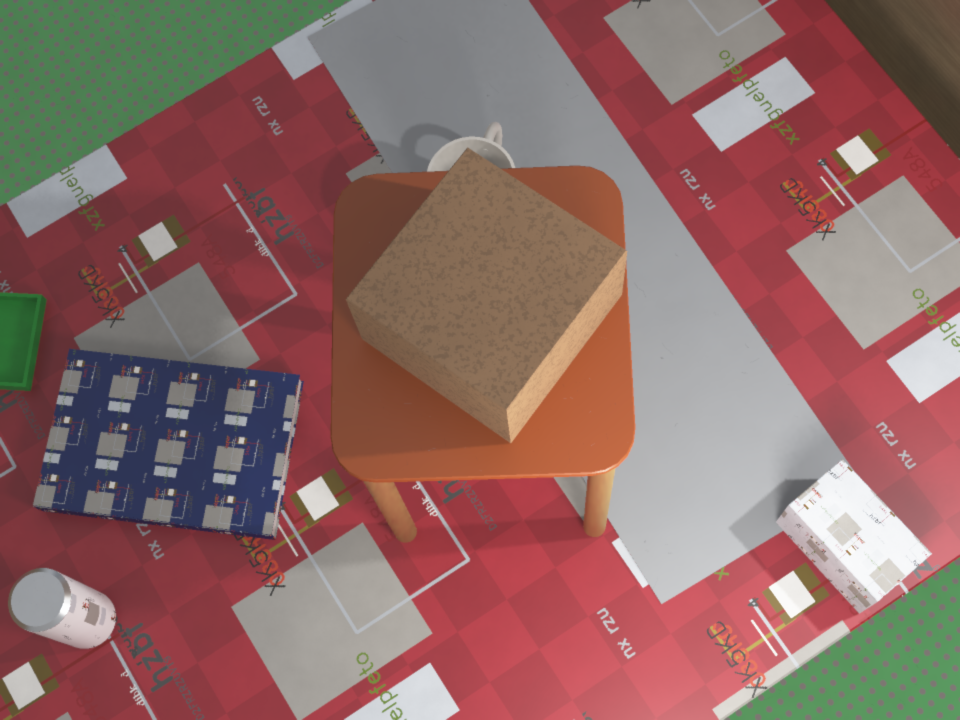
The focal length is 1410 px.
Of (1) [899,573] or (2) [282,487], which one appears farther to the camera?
(2) [282,487]

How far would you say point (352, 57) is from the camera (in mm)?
1461

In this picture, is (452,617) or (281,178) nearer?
(452,617)

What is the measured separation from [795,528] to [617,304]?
34.1 cm

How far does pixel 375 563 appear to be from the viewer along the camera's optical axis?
1300 millimetres

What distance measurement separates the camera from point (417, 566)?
1.297 m

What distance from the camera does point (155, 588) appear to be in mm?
1304

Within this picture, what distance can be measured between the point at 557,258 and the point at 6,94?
72.11 inches

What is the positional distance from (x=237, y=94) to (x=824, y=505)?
71.9cm

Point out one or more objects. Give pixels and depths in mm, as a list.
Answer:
- can (61, 608): 1167 mm
- box (852, 536): 1205 mm

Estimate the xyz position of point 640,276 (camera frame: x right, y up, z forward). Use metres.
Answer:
(0.156, 0.081, 1.371)

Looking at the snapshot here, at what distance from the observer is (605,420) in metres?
1.004

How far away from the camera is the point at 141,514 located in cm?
130.4

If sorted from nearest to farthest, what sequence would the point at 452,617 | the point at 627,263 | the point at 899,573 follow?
the point at 899,573 → the point at 452,617 → the point at 627,263

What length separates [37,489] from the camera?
51.82 inches

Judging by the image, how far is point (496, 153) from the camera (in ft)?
4.331

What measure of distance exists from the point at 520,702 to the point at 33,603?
0.427 meters

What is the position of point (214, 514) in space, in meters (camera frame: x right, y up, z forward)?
(-0.244, -0.142, 1.300)
